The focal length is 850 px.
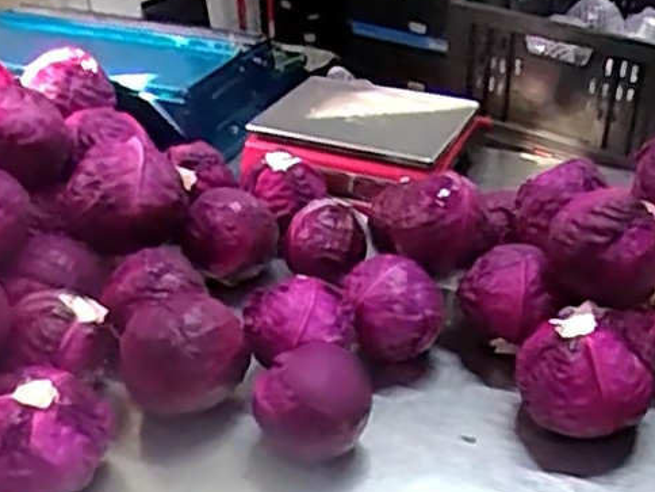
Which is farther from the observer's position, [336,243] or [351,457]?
[336,243]

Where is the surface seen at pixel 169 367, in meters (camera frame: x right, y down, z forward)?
(-0.158, 0.123, 0.864)

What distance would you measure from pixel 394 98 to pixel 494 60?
22.6 cm

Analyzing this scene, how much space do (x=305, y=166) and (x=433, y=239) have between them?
31.9cm

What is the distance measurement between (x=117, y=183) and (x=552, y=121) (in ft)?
2.532

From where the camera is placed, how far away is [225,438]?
890mm

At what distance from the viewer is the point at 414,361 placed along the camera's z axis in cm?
99.5

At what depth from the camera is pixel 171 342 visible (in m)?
0.861

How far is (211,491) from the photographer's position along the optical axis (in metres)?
0.837

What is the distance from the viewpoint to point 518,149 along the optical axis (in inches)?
57.54

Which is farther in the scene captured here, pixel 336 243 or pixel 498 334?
pixel 336 243

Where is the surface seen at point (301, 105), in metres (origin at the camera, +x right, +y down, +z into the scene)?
(-0.040, -0.221, 1.364)

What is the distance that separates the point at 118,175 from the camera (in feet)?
3.333

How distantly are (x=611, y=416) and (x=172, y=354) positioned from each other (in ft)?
1.440

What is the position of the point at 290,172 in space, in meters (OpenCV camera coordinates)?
(-0.050, -0.101, 1.197)

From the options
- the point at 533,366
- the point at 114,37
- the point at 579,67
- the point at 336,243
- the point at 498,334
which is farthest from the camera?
the point at 114,37

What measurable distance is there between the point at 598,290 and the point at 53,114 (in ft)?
2.261

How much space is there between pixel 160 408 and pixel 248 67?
2.440 feet

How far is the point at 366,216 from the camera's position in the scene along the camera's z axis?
1153 millimetres

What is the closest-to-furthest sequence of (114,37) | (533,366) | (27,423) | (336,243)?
(27,423) < (533,366) < (336,243) < (114,37)

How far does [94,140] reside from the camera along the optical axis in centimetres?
110.6

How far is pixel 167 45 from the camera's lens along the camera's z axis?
1.490 metres

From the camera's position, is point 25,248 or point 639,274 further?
point 25,248
